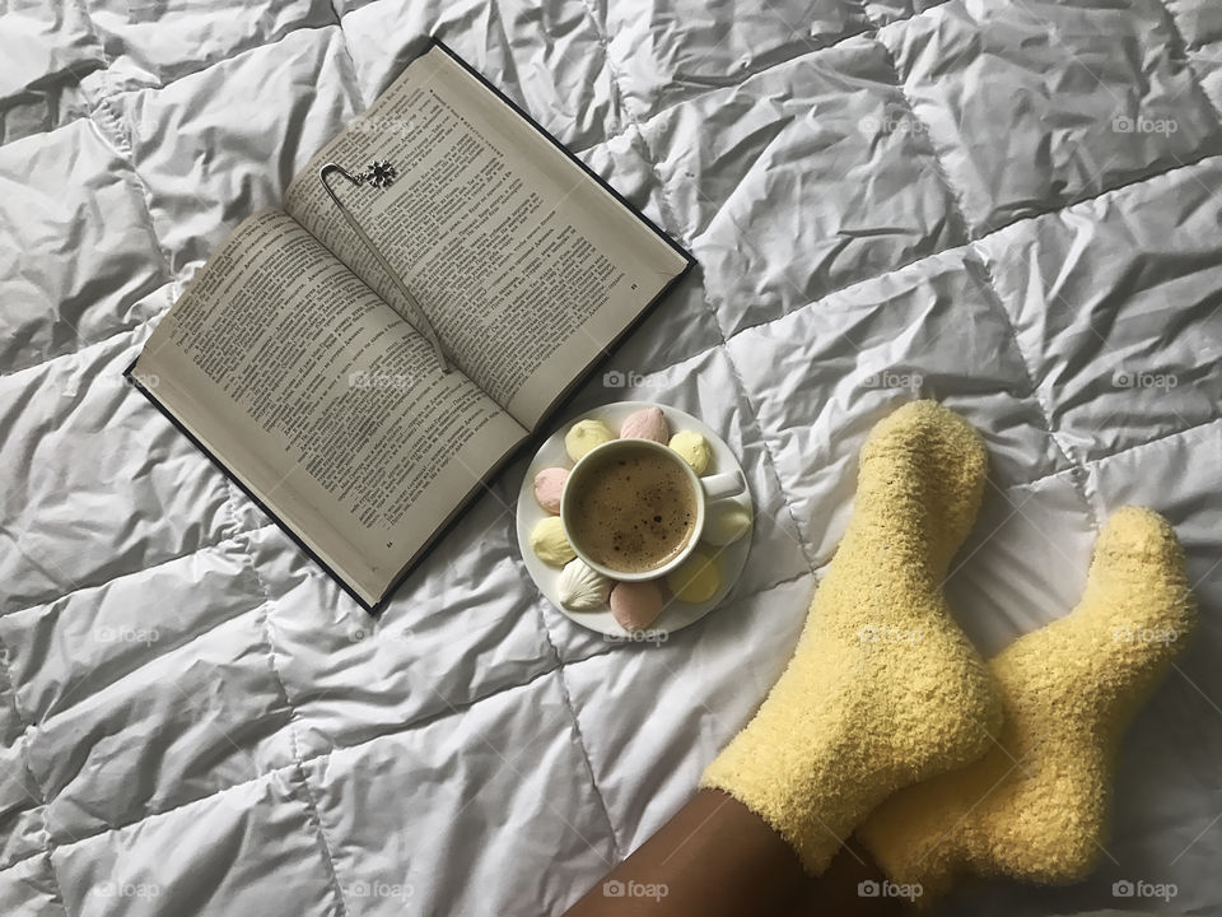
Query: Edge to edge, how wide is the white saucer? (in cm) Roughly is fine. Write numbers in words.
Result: thirteen centimetres
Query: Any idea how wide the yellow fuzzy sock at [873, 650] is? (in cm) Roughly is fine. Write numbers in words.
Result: eleven centimetres
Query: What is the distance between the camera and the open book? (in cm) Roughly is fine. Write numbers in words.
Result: eighty-four centimetres
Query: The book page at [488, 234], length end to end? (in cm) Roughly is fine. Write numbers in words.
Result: twenty centimetres
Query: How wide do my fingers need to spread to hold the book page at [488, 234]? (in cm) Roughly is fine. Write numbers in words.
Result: twelve centimetres
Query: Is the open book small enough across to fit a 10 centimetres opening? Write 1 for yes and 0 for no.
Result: 0
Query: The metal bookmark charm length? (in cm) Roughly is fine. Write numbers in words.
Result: fourteen centimetres
